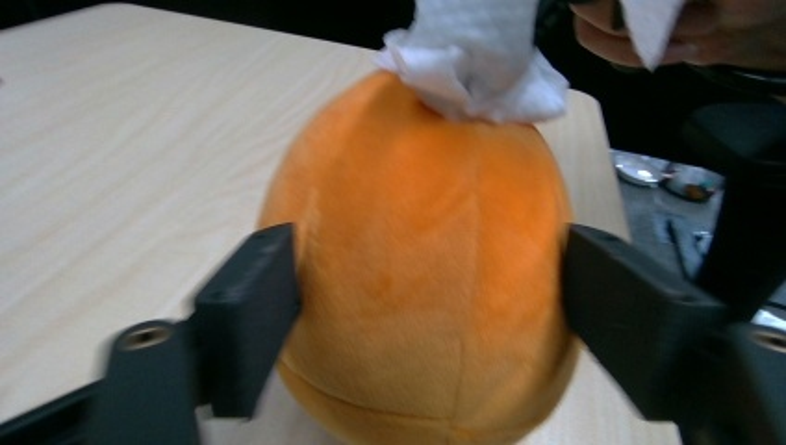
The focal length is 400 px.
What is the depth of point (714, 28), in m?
0.170
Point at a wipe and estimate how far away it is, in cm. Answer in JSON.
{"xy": [466, 58], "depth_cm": 9.5}
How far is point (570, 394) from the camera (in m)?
0.171
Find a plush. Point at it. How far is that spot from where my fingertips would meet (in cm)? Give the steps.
Where the fingertips would meet: pixel (427, 249), depth: about 11.4 cm
Plush: pixel (427, 360), depth: about 7.9 cm
Forward = object depth - fingertip depth = 7.9 - 11.4 = -3.5 cm
Right of the fingertips: about -0.3 cm
Down from the fingertips: about 2.0 cm
Straight-line distance = sqrt(forward^2 + right^2 + down^2) = sqrt((-3.5)^2 + (-0.3)^2 + 2.0^2) = 4.0 cm
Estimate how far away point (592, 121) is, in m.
0.377
